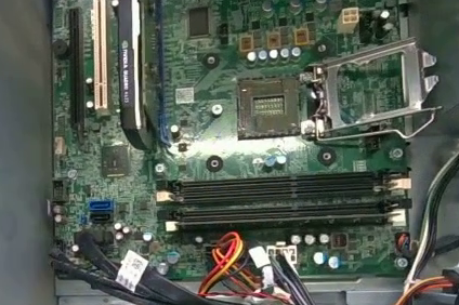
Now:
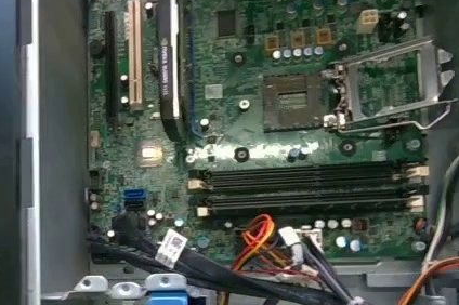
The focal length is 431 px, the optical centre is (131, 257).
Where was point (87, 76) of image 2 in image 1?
[51, 78]
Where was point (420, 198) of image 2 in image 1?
[402, 213]
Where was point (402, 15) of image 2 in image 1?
[384, 14]
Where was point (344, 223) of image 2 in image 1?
[322, 238]
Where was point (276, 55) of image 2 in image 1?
[251, 57]
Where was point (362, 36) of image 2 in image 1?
[342, 36]
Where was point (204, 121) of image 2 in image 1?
[174, 128]
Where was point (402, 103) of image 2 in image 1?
[384, 109]
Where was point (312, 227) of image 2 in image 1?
[287, 243]
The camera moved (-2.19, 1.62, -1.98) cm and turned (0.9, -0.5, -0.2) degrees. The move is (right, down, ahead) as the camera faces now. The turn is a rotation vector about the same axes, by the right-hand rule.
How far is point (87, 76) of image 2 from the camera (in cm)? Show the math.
Same point in image 1: (51, 78)
Lens distortion: small
Without the rotation = (51, 78) rotated by (-0.9, 0.5, 0.2) degrees = (56, 86)
Parallax in x = 56 - 87 = -31 px
Pixels from centre = 56 - 131 = -75 px
Depth = (focal length · move right - pixels from centre · move ahead) / parallax = (431 · (-2.19) - (-75) · (-1.98)) / (-31) = (-943.89 - 148.5) / (-31) = -1092.39 / (-31) = 35.2 cm
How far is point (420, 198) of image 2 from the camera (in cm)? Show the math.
Same point in image 1: (402, 213)
Lens distortion: small
Without the rotation = (402, 213) rotated by (-0.9, 0.5, 0.2) degrees = (407, 221)
Parallax in y = 221 - 198 = 23 px
Pixels from centre = 221 - 257 = -36 px
Depth = (focal length · move down - pixels from centre · move ahead) / parallax = (431 · 1.62 - (-36) · (-1.98)) / 23 = (698.22 - 71.28) / 23 = 626.94 / 23 = 27.3 cm
